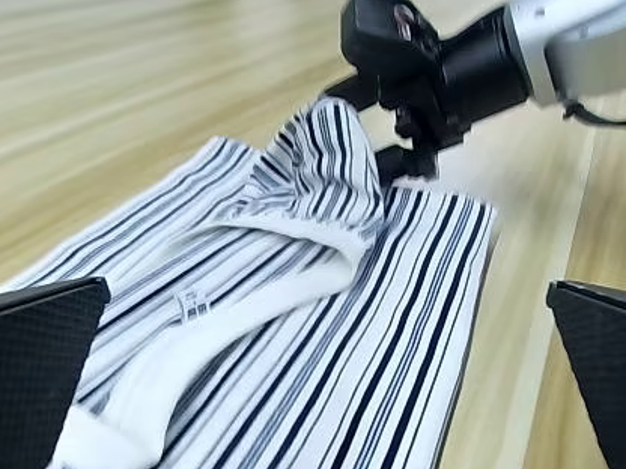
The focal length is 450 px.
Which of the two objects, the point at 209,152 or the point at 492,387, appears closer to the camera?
the point at 492,387

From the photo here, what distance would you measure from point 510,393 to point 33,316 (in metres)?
0.17

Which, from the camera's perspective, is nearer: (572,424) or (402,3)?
(572,424)

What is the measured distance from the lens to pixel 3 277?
239 millimetres

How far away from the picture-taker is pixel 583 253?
265 mm

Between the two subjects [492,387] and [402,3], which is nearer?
[492,387]

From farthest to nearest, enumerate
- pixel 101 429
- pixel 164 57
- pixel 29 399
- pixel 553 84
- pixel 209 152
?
pixel 164 57, pixel 209 152, pixel 553 84, pixel 101 429, pixel 29 399

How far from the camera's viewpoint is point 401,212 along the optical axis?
0.942 ft

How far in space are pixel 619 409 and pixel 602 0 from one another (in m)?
0.23

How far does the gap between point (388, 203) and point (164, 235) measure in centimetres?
13.8

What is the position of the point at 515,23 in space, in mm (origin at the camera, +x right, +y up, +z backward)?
(109, 113, -248)

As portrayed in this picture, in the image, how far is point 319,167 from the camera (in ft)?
0.94

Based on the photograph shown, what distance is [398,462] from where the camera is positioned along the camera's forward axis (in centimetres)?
15.7

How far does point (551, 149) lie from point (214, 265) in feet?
0.98

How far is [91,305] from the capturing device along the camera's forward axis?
0.310ft

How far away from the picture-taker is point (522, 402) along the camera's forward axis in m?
0.18

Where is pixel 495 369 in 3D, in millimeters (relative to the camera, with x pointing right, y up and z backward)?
(81, -60, -193)

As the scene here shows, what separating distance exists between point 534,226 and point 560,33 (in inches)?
4.37

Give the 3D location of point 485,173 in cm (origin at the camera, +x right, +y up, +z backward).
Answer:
(13.1, 4.6, -34.1)

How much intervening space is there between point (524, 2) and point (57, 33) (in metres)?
0.54

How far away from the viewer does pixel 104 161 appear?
13.38 inches

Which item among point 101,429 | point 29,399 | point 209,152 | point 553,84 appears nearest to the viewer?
point 29,399

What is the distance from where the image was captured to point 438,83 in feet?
0.89
